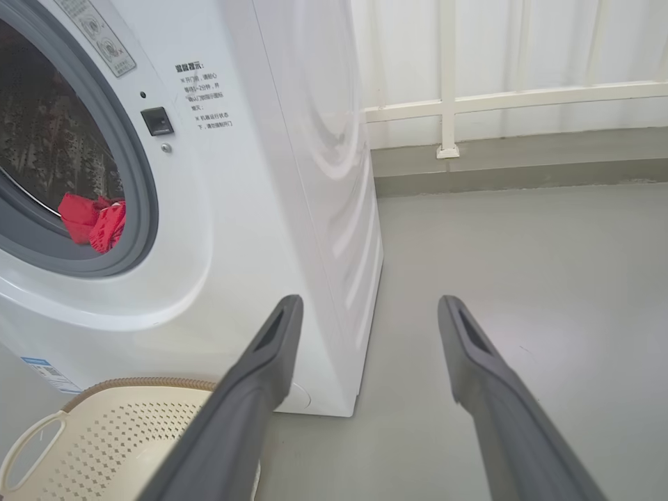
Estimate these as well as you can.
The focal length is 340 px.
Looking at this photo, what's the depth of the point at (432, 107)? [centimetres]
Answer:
107.5
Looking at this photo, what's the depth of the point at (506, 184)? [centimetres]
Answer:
99.2
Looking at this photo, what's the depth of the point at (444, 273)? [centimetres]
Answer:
75.1
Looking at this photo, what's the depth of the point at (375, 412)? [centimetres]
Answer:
51.0
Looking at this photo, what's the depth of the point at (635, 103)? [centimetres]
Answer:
96.8
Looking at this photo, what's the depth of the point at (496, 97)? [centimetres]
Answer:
102.5
